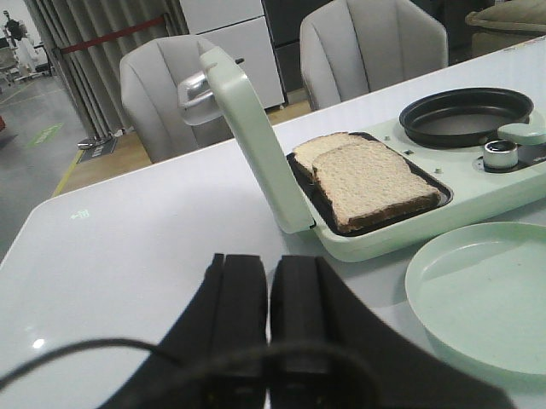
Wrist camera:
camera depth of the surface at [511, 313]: 363 millimetres
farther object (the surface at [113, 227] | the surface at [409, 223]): The surface at [113, 227]
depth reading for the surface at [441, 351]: 355 millimetres
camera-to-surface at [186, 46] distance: 1684 millimetres
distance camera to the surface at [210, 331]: 81 millimetres
